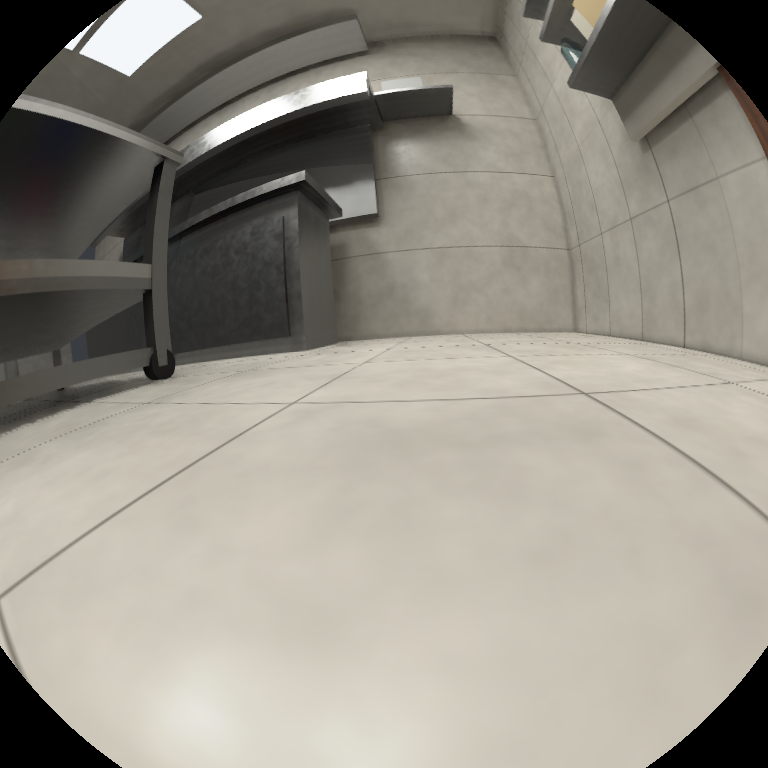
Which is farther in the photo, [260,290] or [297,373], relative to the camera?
[260,290]

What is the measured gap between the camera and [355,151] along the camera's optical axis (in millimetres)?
1560

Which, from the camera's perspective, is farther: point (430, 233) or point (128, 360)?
point (430, 233)

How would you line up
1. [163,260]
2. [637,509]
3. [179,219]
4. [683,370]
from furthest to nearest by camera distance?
[179,219] → [163,260] → [683,370] → [637,509]

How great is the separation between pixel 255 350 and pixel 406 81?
2.228 meters

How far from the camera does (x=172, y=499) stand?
0.123 metres

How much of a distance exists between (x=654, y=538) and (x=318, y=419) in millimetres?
267

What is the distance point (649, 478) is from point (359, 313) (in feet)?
6.284

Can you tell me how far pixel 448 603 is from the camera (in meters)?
0.067

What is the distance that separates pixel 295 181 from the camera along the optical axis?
3.528 feet

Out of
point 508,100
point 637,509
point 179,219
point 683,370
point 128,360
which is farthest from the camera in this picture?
point 179,219

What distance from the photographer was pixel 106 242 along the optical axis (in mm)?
2312

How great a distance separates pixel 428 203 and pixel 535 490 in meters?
2.021

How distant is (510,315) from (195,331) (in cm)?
203.1

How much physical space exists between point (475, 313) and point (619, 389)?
1.607 m

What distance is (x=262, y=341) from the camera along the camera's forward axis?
4.493 feet

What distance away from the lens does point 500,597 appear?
0.214 feet

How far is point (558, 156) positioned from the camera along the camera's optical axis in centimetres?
123.2

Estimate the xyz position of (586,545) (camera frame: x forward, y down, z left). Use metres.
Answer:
(0.075, 0.062, -0.078)

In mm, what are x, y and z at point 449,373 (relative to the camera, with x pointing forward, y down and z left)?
(447, -17, -107)

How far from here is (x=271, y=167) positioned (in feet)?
5.522

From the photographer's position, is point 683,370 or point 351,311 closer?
point 683,370

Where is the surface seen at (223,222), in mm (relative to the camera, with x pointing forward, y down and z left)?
(1266, -949, 943)
